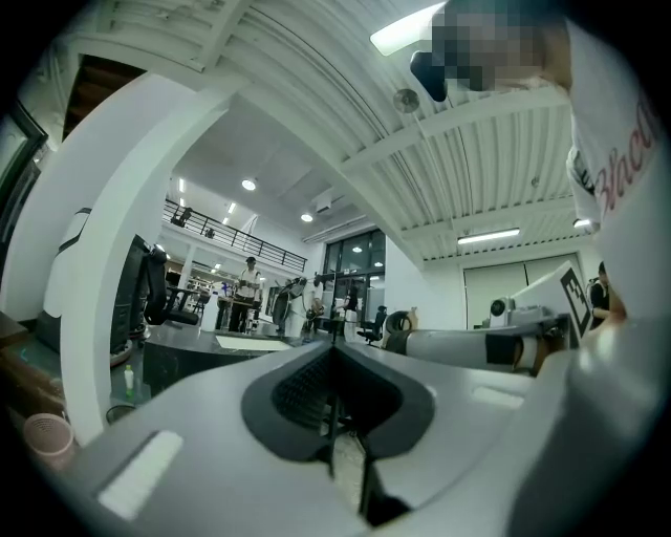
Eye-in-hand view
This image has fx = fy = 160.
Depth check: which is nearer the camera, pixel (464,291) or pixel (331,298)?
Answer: pixel (464,291)
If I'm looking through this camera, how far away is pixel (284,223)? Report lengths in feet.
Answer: 23.0
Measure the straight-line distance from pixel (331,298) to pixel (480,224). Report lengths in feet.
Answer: 18.6
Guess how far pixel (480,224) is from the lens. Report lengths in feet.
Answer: 6.8
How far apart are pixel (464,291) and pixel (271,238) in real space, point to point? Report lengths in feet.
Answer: 23.9
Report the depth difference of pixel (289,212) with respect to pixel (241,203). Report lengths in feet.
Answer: 4.6
